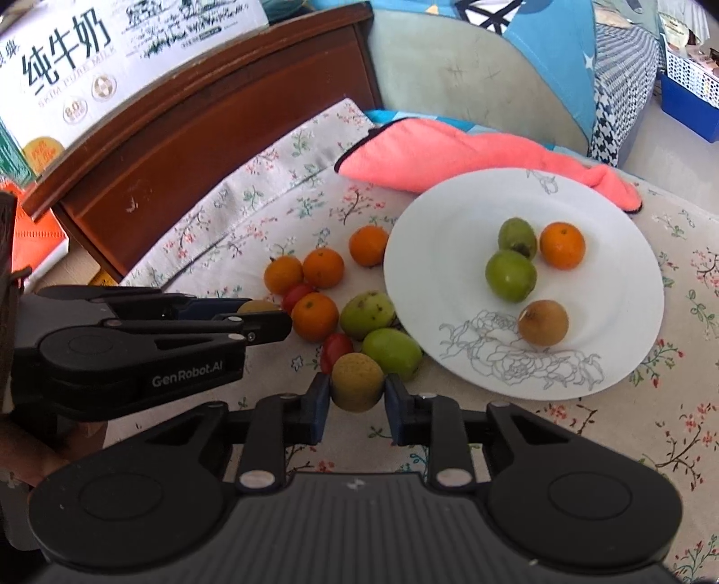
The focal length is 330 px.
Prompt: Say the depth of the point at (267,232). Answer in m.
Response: Roughly 0.318 meters.

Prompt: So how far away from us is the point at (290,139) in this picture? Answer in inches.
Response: Roughly 14.5 inches from the viewpoint.

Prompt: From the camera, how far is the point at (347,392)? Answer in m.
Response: About 0.133 meters from the camera.

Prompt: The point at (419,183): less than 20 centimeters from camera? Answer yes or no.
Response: no

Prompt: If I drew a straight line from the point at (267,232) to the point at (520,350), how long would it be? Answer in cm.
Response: ~25.1 centimeters

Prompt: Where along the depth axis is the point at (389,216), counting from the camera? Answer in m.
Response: Estimated at 0.284 meters.

